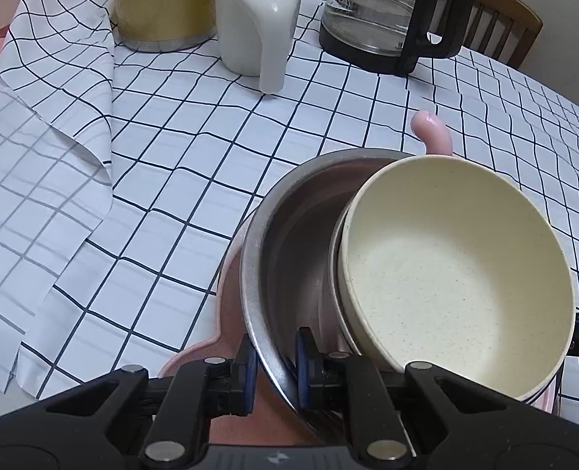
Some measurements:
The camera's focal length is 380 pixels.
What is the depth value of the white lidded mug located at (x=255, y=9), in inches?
12.0 inches from the camera.

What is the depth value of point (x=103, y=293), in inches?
9.6 inches from the camera.

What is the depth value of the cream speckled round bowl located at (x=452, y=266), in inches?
6.9 inches from the camera.

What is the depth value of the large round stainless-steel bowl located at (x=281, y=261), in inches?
6.3 inches from the camera.

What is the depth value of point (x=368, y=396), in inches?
3.1 inches from the camera.

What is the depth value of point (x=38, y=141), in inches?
11.4 inches from the camera.

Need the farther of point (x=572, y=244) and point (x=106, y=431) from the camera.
Point (x=572, y=244).

